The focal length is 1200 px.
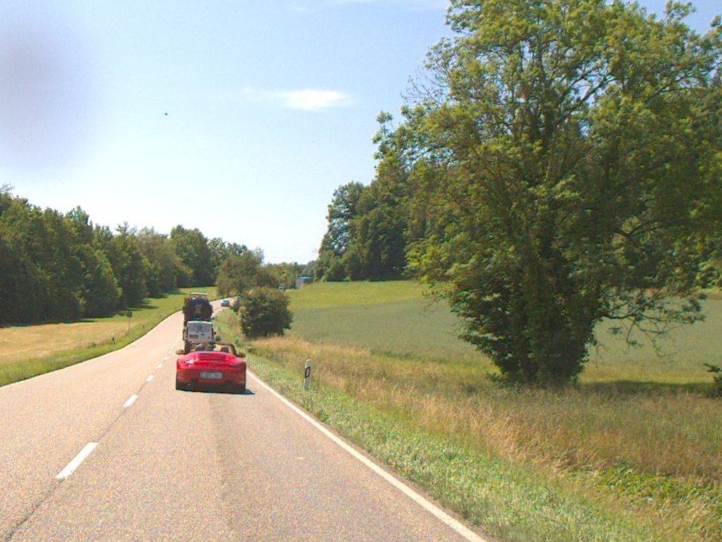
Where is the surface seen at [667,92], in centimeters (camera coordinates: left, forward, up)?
(-1428, 5877, 796)

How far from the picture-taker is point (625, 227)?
5747cm

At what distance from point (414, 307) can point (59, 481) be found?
54.4 m

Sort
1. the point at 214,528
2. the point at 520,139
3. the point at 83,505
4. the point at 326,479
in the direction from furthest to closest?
the point at 520,139
the point at 326,479
the point at 83,505
the point at 214,528

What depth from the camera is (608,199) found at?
60.3m

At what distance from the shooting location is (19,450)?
48.7 feet

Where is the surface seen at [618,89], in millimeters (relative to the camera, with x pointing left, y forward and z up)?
(-11390, 55623, 7678)

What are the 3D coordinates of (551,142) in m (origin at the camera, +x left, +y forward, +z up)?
(-8.88, 58.41, 5.74)

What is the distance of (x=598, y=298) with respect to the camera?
60211 millimetres

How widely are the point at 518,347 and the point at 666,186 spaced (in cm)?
1067

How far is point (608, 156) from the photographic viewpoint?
57735 mm

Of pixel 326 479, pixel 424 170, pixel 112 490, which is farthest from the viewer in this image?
pixel 424 170

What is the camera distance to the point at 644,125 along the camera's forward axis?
54164 millimetres

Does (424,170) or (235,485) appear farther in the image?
(424,170)

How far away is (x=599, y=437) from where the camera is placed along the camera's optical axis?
97.2 feet

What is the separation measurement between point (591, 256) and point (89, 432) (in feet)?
133

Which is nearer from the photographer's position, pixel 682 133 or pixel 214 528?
pixel 214 528

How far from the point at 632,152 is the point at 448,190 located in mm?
9893

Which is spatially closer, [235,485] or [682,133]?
[235,485]

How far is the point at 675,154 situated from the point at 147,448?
46903 mm

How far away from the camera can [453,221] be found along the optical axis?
62403 mm

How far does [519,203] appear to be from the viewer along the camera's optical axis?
5648cm

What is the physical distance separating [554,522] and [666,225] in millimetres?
52934
